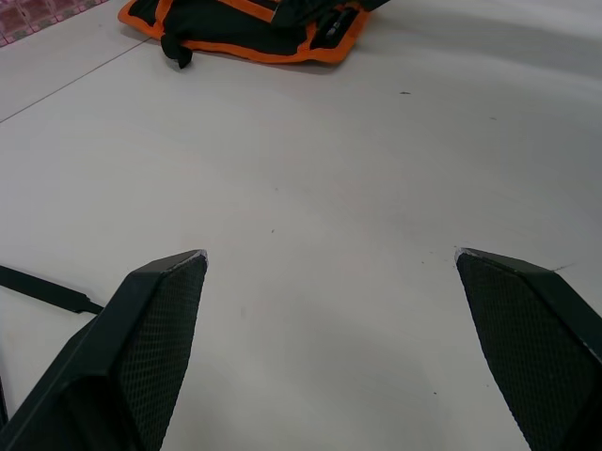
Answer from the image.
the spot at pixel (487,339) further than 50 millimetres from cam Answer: yes
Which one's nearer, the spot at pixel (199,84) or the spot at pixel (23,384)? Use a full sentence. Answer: When the spot at pixel (199,84) and the spot at pixel (23,384) are compared by distance to the camera, the closer is the spot at pixel (23,384).
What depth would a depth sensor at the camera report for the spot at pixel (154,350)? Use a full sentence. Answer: Relative to the camera, the spot at pixel (154,350) sits at a depth of 67 millimetres.
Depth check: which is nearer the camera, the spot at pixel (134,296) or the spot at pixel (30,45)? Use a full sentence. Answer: In this photo, of the spot at pixel (134,296) and the spot at pixel (30,45), the one closer to the camera is the spot at pixel (134,296).
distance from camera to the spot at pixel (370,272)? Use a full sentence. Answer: The spot at pixel (370,272) lies at roughly 169 millimetres from the camera.
